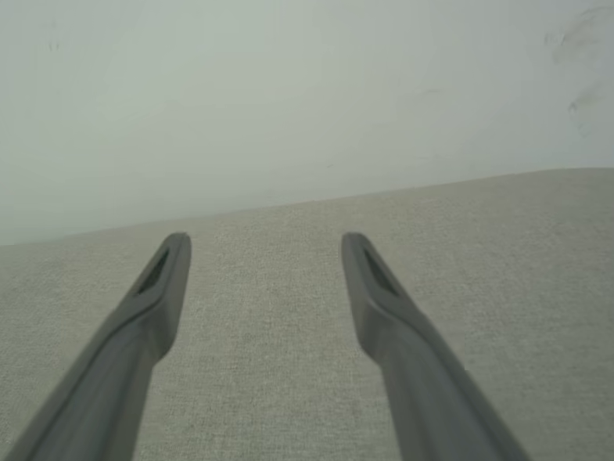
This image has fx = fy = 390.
Question: Looking at this photo, what's the depth of the spot at pixel <52, 37>?
A) 21 inches
B) 42 inches
Answer: A

Question: How much depth separates the spot at pixel <287, 340> from the spot at pixel <271, 118>?
A) 12 inches
B) 3 inches
C) 6 inches
D) 1 inch
Answer: A

Question: The spot at pixel <328, 175> and the spot at pixel <283, 380>: which of them is farther from the lens?
A) the spot at pixel <328, 175>
B) the spot at pixel <283, 380>
Answer: A

Question: How far is the spot at pixel <246, 48> from where the picture was taken?
A) 15 inches
B) 21 inches
Answer: B

Question: Quick one: depth of the spot at pixel <402, 52>?
A) 21 inches
B) 6 inches
C) 11 inches
Answer: A

Question: For the log: distance between the spot at pixel <246, 48> and the spot at pixel <328, 175>?
A) 4 inches
B) 19 inches
C) 9 inches
D) 2 inches
Answer: C

